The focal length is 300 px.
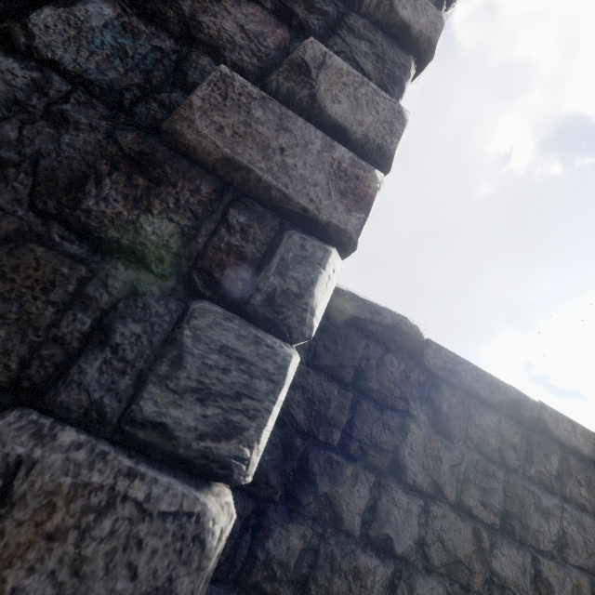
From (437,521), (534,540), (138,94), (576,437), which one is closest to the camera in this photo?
(138,94)

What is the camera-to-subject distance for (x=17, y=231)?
75cm

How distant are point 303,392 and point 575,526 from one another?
8.25ft

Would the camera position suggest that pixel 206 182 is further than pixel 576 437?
No

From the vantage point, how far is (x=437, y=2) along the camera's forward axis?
177cm

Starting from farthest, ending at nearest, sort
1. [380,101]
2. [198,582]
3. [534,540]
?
[534,540] > [380,101] > [198,582]

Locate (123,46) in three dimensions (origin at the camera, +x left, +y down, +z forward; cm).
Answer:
(59, -84, 100)

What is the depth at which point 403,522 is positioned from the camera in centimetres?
196

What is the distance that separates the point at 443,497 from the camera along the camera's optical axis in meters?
2.10

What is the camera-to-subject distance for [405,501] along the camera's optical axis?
2006mm

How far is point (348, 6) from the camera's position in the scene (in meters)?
1.47

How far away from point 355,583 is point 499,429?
1575 millimetres

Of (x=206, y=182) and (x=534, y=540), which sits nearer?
(x=206, y=182)

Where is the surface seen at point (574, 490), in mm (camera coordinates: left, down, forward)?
(-2306, 1608, 2480)

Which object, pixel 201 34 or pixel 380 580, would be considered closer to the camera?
pixel 201 34

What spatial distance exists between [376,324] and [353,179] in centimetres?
141

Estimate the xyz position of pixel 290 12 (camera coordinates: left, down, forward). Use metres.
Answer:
(0.03, -1.26, 1.32)

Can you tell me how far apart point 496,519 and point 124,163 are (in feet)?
10.2

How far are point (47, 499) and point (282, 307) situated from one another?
0.64 metres

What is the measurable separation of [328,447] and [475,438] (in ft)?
4.09

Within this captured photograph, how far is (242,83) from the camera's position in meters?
1.03

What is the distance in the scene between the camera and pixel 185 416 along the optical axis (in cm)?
73

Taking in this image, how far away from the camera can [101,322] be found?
75 cm
